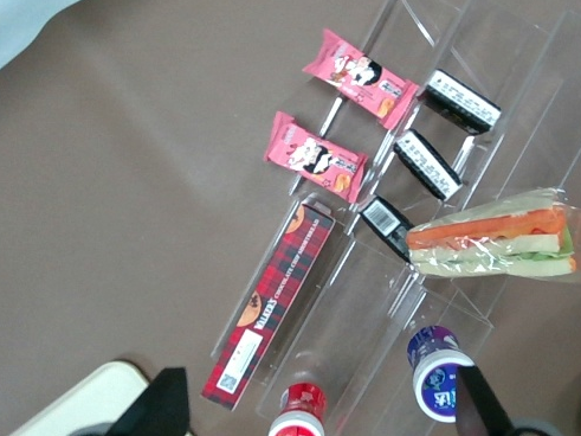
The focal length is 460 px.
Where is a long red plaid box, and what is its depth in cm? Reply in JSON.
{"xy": [273, 297], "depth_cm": 48.2}
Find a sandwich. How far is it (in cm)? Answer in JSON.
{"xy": [496, 243], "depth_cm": 36.3}
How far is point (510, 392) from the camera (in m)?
0.603
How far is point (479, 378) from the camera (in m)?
0.129
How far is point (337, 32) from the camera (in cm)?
56.2
